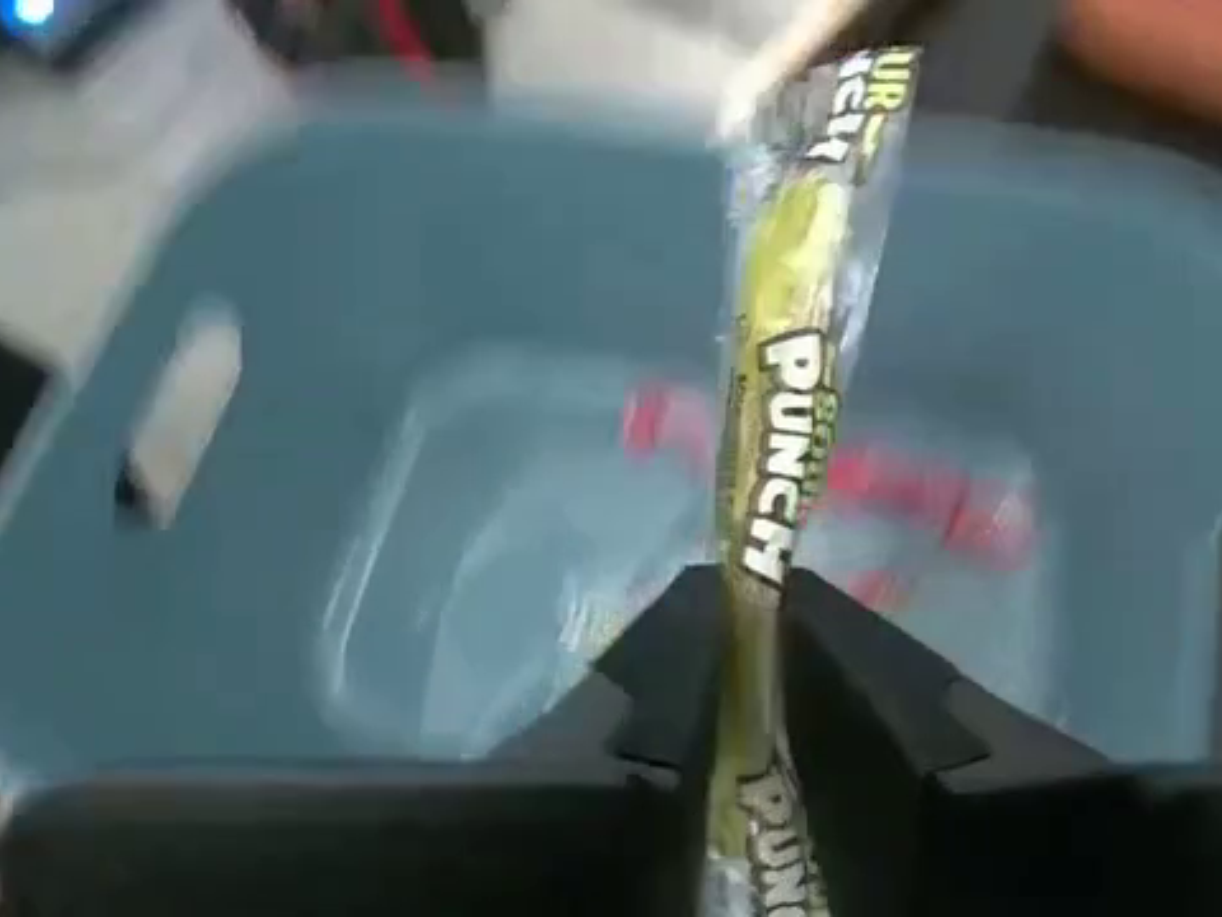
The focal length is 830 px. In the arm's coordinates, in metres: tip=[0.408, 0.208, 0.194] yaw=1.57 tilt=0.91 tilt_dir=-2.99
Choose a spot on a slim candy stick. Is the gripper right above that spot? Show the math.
Slim candy stick: pixel (785, 383)
Spot straight below the gripper: (748, 611)
Gap right in the image ≈ 0.008 m
Gap up in the image ≈ 0.019 m
Image right, in the arm's axes = (cos(yaw), sin(yaw)) = (cos(1.57), sin(1.57)) = (0.001, 1.000)
Image up, in the arm's axes = (-sin(yaw), cos(yaw)) = (-1.000, 0.001)
Move = gap right · image right + gap up · image up = 0.008 · (0.001, 1.000) + 0.019 · (-1.000, 0.001) = (-0.019, 0.008) m
Target = tip + move = (0.408, 0.208) + (-0.019, 0.008) = (0.389, 0.216) m
Distance to move = √((-0.019)² + 0.008²) = 0.021 m
Lined up (within 0.02 m)? 0.021 ≥ 0.02, so no
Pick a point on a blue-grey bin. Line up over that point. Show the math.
Blue-grey bin: pixel (80, 551)
Spot straight below the gripper: (748, 611)
Gap right in the image ≈ -0.174 m
Gap up in the image ≈ 0.049 m
Image right, in the arm's axes = (cos(yaw), sin(yaw)) = (cos(1.57), sin(1.57)) = (0.001, 1.000)
Image up, in the arm's axes = (-sin(yaw), cos(yaw)) = (-1.000, 0.001)
Move = gap right · image right + gap up · image up = -0.174 · (0.001, 1.000) + 0.049 · (-1.000, 0.001) = (-0.049, -0.174) m
Target = tip + move = (0.408, 0.208) + (-0.049, -0.174) = (0.359, 0.034) m
Distance to move = √((-0.049)² + (-0.174)²) = 0.181 m
Lined up before moving (within 0.02 m)? 0.181 ≥ 0.02, so no
